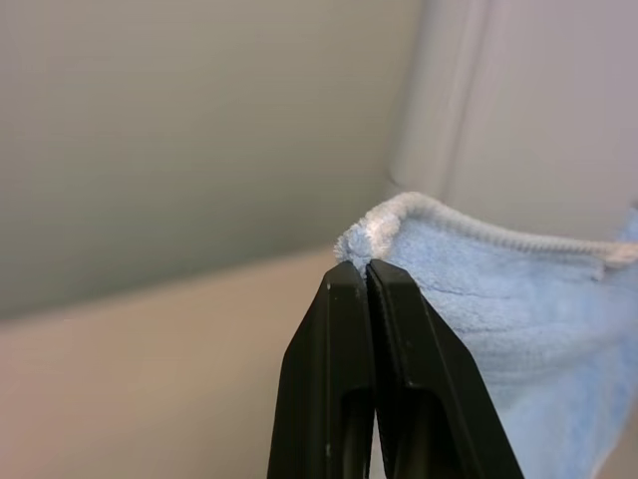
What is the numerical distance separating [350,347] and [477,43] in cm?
75.9

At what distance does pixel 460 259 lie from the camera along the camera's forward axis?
0.119 m

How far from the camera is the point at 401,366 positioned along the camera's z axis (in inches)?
2.45

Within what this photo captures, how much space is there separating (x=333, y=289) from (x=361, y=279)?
0.034ft

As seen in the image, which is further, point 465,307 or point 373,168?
point 373,168

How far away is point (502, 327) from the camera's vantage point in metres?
0.122

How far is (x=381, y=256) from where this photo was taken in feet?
0.328

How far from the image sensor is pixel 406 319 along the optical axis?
70mm

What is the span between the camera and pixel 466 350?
2.68 inches

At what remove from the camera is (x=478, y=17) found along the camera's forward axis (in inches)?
25.91

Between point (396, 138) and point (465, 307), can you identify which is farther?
point (396, 138)

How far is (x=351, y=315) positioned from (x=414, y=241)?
0.047 m

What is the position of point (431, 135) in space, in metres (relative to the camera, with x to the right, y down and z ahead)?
(0.227, -0.215, 0.795)

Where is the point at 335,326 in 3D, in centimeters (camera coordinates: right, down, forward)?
(0.3, 1.5, 6.9)

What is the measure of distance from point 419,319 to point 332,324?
0.016m

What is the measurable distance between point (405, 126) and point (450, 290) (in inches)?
30.26

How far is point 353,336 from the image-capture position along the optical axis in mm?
67

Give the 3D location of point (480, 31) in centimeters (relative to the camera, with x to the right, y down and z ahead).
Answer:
(27.7, -35.9, 66.5)

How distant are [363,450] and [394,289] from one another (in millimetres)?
29

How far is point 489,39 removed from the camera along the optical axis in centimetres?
65.8
